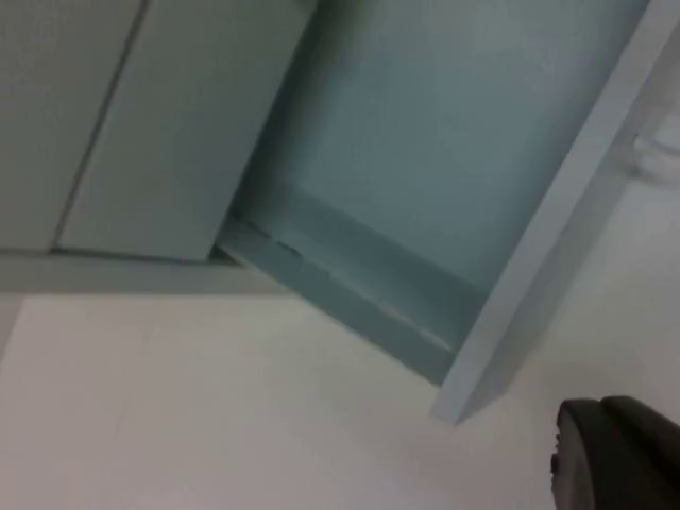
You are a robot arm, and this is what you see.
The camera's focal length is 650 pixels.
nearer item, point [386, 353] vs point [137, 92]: point [137, 92]
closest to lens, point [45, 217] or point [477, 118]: point [45, 217]
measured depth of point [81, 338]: 20 inches
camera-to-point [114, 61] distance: 9 inches
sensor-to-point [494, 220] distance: 13 inches
